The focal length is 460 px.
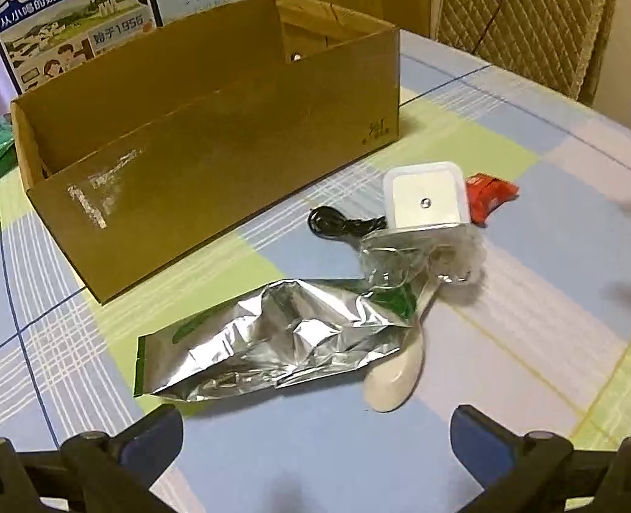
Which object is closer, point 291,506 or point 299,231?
point 291,506

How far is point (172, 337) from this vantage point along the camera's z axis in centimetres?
28.8

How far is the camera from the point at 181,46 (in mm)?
461

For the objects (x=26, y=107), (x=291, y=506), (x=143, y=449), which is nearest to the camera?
(x=143, y=449)

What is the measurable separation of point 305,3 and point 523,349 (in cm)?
41.3

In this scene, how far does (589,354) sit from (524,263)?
0.092 meters

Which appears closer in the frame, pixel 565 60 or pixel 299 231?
pixel 299 231

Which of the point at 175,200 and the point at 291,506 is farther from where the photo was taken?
the point at 175,200

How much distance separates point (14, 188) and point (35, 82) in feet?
0.474

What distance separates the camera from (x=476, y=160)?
0.433 meters

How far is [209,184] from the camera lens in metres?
0.351

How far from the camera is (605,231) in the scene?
35.3cm

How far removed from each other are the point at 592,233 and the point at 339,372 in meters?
0.264

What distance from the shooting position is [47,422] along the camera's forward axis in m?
0.282

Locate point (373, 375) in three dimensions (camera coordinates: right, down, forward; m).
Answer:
(0.036, 0.073, 0.273)

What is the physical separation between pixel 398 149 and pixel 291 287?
239mm

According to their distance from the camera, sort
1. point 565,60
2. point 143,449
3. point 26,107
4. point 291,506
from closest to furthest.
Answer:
point 143,449
point 291,506
point 26,107
point 565,60

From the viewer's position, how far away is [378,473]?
0.795 ft

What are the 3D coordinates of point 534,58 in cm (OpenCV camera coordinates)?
(48.6, -45.7, 87.1)

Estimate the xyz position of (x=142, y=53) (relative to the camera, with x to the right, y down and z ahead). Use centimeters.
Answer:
(-18.7, -22.6, 43.9)

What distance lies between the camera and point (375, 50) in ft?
1.208

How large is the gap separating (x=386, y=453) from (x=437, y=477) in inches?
1.34

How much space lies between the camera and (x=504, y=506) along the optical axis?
6.4cm
